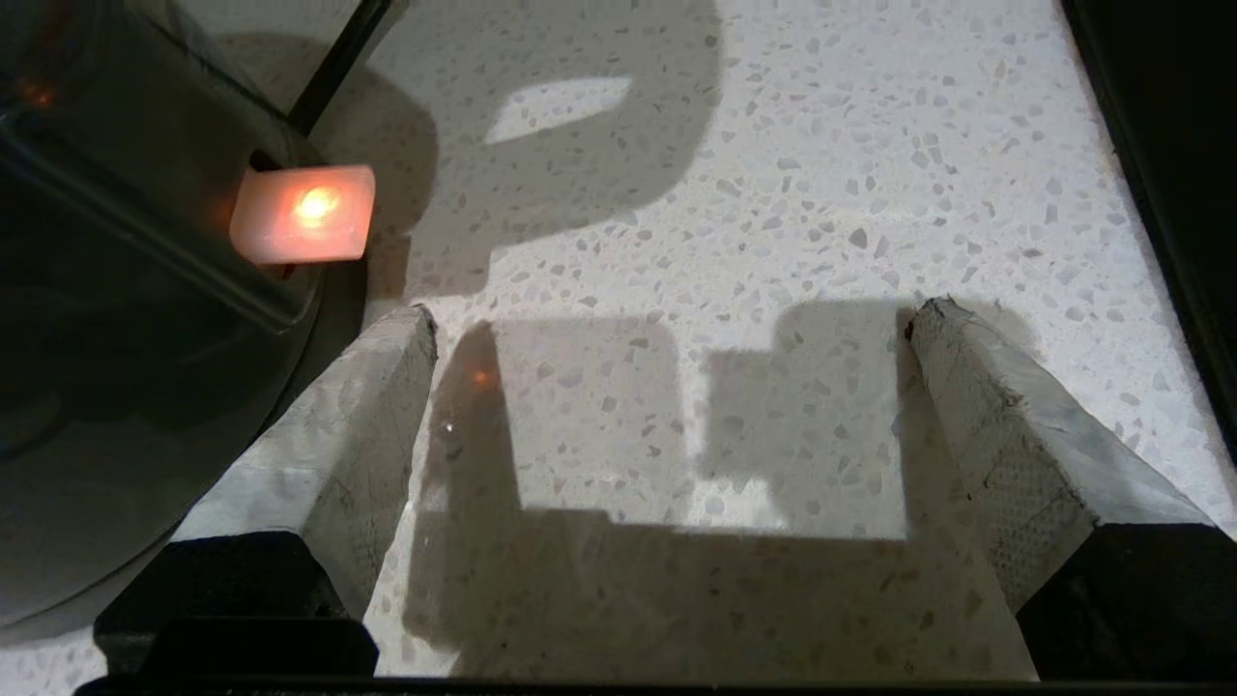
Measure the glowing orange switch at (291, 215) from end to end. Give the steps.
True span ~ 2.4 cm
Edges: (231, 219), (371, 212)
Apparent span = sqrt((371 - 231)**2 + (219 - 212)**2) = 140 px
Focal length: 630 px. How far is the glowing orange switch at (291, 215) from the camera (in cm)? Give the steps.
Distance = focal length * true span / apparent span = 630 * 2.4 / 140 = 10.8 cm
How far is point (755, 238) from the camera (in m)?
0.139
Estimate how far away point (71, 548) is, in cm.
10.9
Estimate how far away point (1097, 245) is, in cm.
12.7
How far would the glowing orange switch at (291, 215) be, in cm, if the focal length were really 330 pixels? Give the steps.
Distance = focal length * true span / apparent span = 330 * 2.4 / 140 = 5.7 cm
